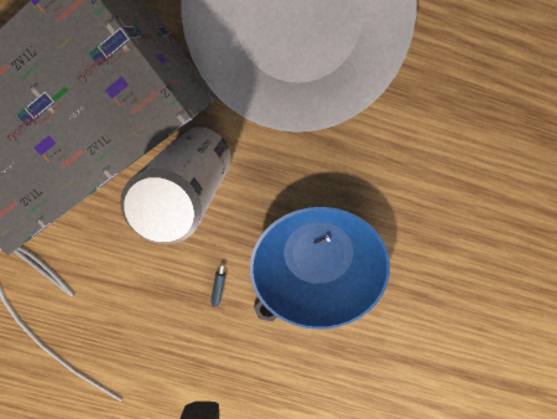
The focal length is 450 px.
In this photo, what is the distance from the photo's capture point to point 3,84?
30.5 centimetres

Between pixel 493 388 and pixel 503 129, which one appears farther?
pixel 493 388

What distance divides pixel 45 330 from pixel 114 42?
35.5 cm

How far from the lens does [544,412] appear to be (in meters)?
0.511

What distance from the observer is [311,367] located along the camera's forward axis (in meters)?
0.503

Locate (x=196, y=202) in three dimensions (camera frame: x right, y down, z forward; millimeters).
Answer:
(-53, -4, 289)

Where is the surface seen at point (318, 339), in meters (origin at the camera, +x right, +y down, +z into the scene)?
(0.044, 0.142, 0.487)

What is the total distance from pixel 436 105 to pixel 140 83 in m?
0.245

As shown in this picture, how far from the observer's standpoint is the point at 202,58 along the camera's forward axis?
36.8 cm

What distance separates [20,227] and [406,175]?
0.325 m

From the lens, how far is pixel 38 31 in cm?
29.1

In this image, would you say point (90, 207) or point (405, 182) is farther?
point (90, 207)

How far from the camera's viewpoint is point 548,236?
1.398 ft

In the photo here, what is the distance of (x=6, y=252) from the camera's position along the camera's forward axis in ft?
1.166

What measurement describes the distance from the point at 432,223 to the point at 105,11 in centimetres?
32.6

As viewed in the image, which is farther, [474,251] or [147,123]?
[474,251]

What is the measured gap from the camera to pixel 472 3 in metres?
0.353
